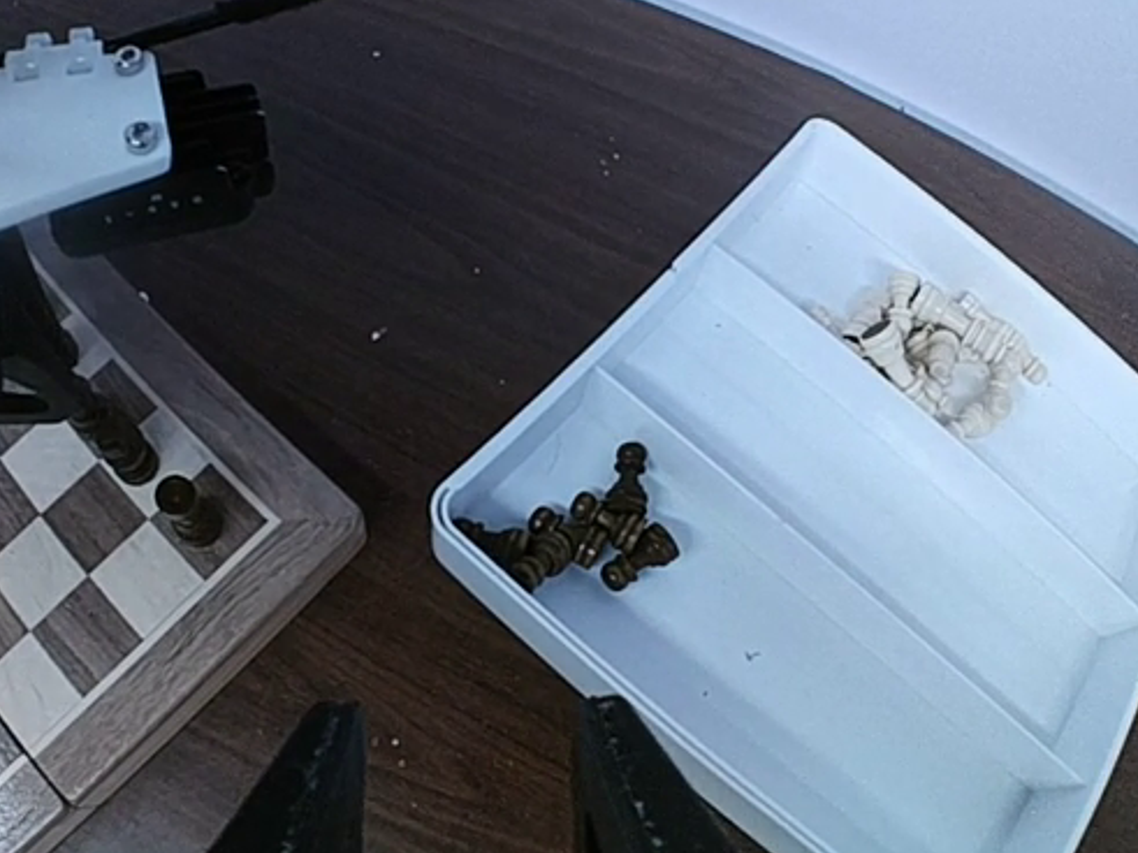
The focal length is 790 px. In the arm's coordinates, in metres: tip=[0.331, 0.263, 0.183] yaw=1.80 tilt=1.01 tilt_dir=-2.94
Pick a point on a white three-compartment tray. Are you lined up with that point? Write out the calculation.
White three-compartment tray: at (895, 645)
Going straight down, the gripper lands at: (452, 765)
Offset right in the image: about 0.162 m
Offset up in the image: about 0.026 m
Image right, in the arm's axes = (cos(yaw), sin(yaw)) = (cos(1.80), sin(1.80)) = (-0.227, 0.974)
Image up, in the arm's axes = (-sin(yaw), cos(yaw)) = (-0.974, -0.227)
Move = offset right * image right + offset up * image up = 0.162 * (-0.227, 0.974) + 0.026 * (-0.974, -0.227) = (-0.062, 0.152) m
New position = tip + move = (0.331, 0.263) + (-0.062, 0.152) = (0.269, 0.415) m
Length of the move = sqrt((-0.062)^2 + 0.152^2) = 0.164 m
Lined up (within 0.02 m)? 0.164 >= 0.02, so no
